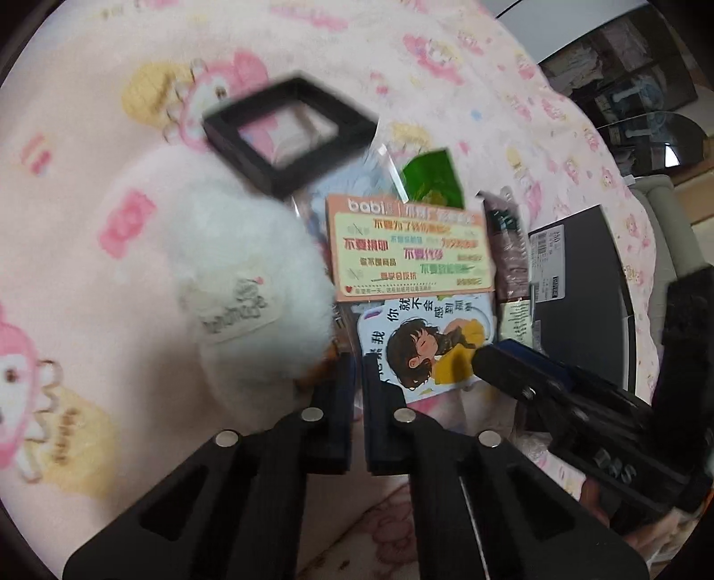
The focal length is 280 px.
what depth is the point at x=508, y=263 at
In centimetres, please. About 16.4 cm
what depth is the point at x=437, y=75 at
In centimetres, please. About 22.5 cm
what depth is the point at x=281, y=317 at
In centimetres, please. About 8.7 cm
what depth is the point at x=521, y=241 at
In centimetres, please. About 17.4 cm
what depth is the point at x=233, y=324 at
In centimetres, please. About 8.1 cm
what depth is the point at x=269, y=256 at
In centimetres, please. About 8.6 cm
